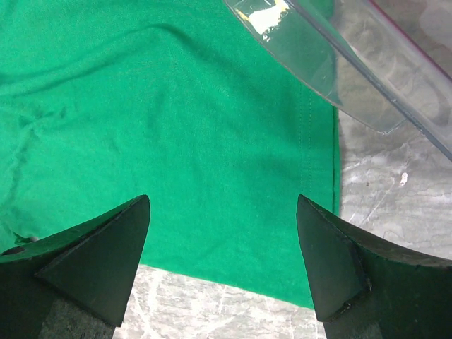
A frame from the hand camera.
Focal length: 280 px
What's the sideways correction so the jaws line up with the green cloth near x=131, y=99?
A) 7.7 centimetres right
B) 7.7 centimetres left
B

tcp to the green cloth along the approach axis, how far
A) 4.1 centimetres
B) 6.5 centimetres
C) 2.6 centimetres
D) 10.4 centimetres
D

